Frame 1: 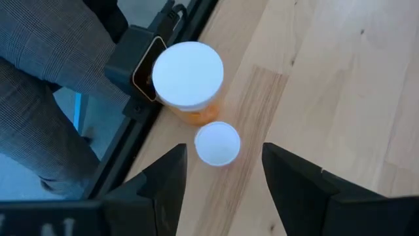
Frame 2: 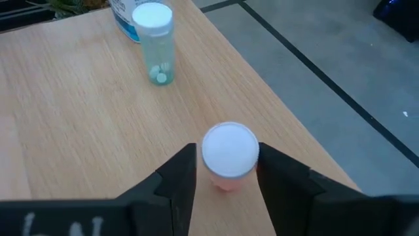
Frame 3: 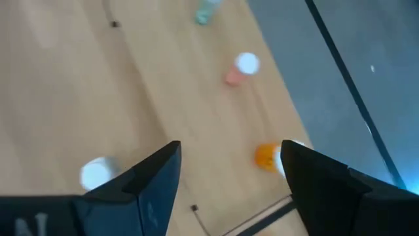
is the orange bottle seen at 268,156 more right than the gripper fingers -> yes
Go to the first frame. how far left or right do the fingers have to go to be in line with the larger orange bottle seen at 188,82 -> 0.9 inches to the left
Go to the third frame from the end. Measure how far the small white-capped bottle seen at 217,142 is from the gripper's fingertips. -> ~0.7 inches
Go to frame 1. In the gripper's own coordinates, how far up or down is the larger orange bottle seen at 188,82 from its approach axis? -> 1.1 inches up
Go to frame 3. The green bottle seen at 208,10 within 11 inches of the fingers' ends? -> yes
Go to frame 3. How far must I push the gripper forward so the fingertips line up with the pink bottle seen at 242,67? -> ~6.1 inches
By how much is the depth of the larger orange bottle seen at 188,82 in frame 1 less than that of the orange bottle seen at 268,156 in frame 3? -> 5.1 inches
